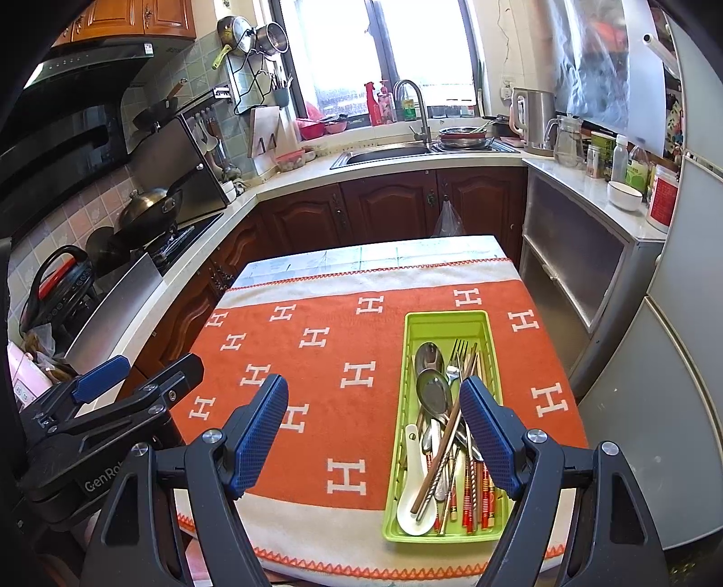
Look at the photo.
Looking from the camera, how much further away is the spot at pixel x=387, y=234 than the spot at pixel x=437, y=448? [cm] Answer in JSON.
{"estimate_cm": 84.2}
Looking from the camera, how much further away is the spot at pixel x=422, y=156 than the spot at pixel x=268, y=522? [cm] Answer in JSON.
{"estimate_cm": 70.1}
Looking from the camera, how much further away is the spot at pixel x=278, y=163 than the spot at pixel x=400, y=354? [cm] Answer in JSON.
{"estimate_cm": 80.9}
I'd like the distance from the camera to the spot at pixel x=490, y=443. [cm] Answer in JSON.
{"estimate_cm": 8.5}
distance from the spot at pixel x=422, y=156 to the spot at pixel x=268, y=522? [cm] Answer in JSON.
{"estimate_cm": 113.8}
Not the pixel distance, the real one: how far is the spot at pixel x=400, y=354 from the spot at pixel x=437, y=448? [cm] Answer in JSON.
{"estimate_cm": 15.9}
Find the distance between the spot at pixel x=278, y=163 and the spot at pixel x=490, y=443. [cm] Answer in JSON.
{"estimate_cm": 148.6}
